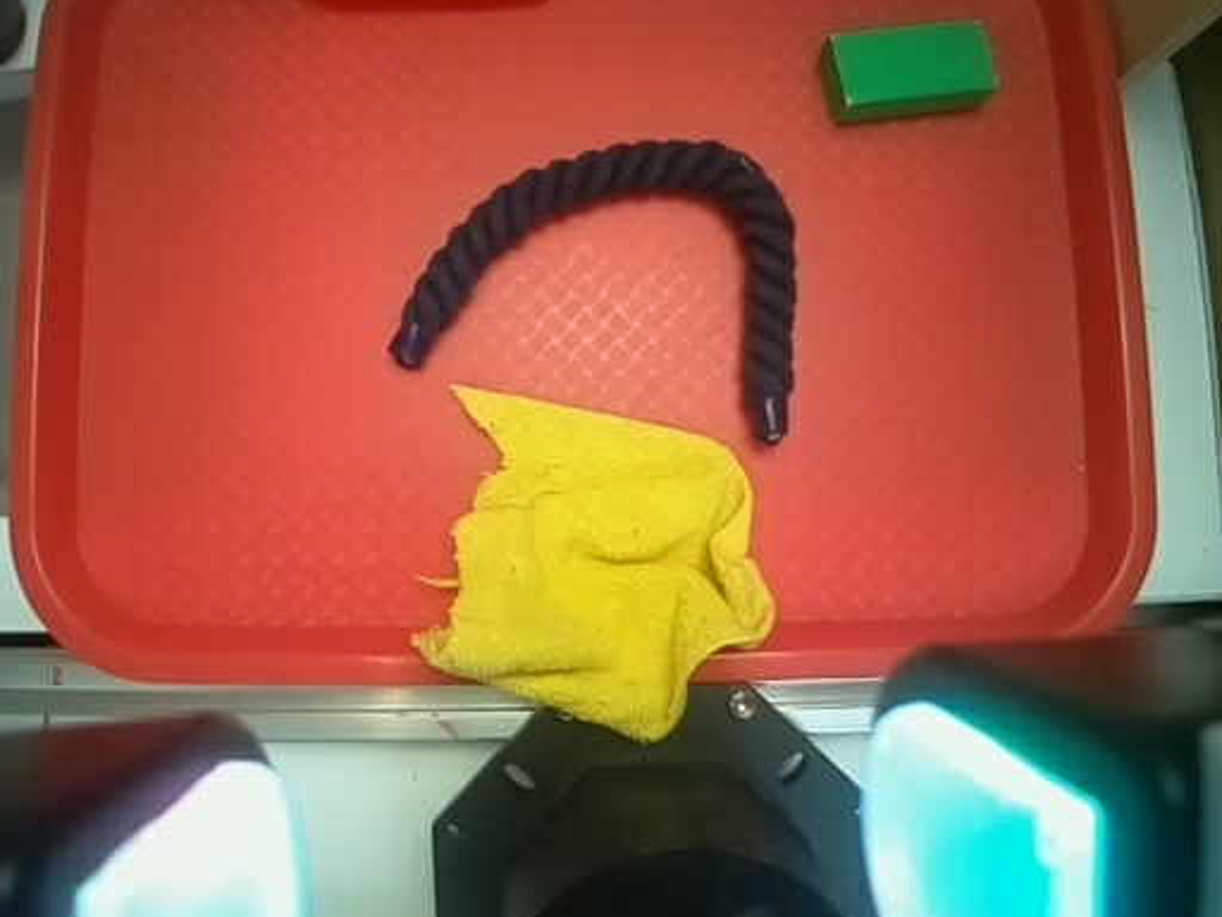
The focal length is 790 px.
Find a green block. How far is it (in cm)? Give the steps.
Pixel: (910, 72)
Endpoints: (903, 26), (915, 114)
Size in pixels = sqrt((915 - 903)^2 + (114 - 26)^2) = 89 px
Physical size: about 3.4 cm
Depth = focal length * physical size / size in pixels = 790 * 3.4 / 89 = 30.2 cm
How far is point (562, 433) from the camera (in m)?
0.285
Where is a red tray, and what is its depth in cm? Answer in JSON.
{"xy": [58, 380], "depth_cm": 28.6}
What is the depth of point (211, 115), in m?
0.297
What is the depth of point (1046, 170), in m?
0.300
